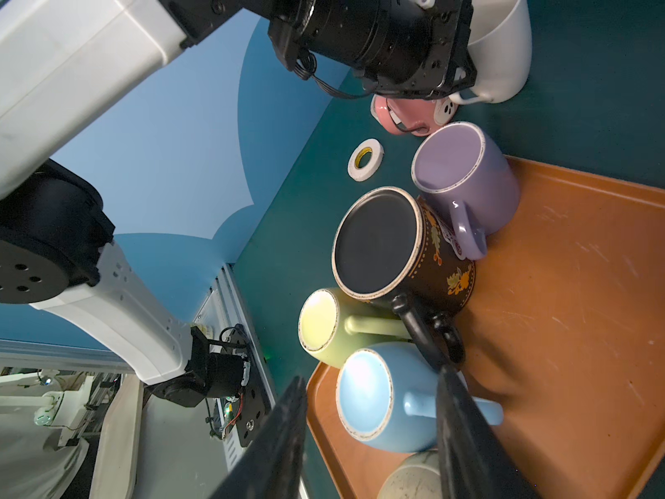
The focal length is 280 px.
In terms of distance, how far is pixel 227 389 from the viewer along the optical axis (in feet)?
1.545

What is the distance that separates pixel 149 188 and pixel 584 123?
71.7cm

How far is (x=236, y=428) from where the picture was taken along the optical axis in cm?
48.7

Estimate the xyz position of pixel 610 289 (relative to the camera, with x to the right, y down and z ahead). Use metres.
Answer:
(0.222, 0.029, 0.205)

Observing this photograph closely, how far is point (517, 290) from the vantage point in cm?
25.3

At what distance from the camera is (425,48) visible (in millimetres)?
202

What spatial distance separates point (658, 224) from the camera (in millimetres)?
195

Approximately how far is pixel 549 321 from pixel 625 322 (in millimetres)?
48

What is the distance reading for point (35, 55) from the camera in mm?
156

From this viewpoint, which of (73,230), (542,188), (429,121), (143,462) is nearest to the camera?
(73,230)

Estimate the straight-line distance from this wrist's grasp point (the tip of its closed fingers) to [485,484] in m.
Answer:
0.046

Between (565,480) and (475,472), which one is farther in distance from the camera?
(565,480)

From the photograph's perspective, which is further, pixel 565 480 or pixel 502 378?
pixel 502 378

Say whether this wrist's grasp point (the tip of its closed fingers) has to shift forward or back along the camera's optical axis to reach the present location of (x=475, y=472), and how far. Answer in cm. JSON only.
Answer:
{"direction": "back", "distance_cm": 3.5}

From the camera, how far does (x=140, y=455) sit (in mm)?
717

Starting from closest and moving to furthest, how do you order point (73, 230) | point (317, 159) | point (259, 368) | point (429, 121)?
1. point (73, 230)
2. point (429, 121)
3. point (259, 368)
4. point (317, 159)

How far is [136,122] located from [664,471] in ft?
2.537

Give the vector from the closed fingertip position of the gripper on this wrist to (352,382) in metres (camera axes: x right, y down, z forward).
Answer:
(0.008, 0.052, 0.129)

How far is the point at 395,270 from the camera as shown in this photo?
226mm

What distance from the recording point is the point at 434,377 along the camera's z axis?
0.225m

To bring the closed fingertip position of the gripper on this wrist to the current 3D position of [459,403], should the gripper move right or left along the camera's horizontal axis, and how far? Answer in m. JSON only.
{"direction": "right", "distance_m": 0.027}

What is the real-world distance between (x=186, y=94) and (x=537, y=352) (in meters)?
0.671

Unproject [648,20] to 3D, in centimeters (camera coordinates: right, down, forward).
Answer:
(31.7, -21.4, 24.0)

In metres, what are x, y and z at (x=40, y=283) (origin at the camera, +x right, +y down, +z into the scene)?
(-0.214, 0.023, 0.228)

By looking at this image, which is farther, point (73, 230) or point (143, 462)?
point (143, 462)

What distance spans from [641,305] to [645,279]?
0.063 ft

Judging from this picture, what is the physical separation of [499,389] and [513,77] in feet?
0.999
